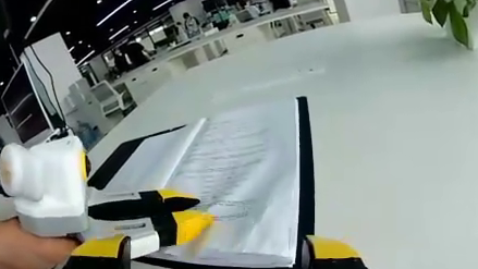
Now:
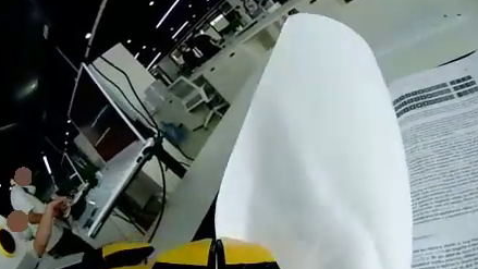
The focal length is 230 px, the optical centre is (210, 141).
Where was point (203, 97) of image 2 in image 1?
[119, 104]
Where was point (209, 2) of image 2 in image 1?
[154, 12]
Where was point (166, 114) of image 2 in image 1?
[83, 114]
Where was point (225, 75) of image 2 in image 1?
[143, 88]
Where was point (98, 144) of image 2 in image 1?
[19, 127]
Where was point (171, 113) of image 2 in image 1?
[88, 114]
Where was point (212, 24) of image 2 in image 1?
[151, 34]
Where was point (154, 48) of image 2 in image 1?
[89, 45]
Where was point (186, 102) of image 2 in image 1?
[104, 106]
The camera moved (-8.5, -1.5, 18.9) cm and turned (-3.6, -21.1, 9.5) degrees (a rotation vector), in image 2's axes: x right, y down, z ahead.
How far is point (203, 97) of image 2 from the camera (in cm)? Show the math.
In image 1: (119, 104)
Lens distortion: too large to triangulate
Depth by eye ≈ 313.2 cm
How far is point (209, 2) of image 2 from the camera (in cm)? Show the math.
In image 1: (154, 12)
Lens distortion: too large to triangulate
Depth by eye ≈ 514.5 cm
